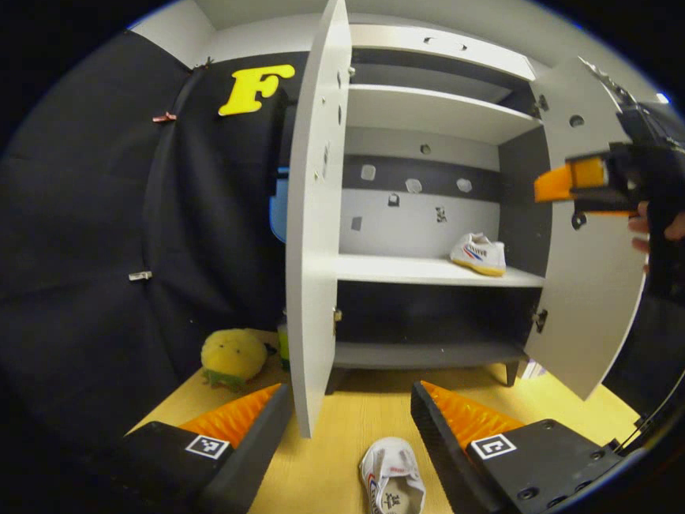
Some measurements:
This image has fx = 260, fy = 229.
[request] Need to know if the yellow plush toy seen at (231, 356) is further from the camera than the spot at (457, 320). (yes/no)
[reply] no
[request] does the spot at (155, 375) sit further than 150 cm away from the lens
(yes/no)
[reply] no
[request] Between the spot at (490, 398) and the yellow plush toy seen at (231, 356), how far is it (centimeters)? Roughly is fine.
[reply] about 65 cm
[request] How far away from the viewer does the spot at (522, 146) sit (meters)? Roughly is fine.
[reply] about 0.48 m
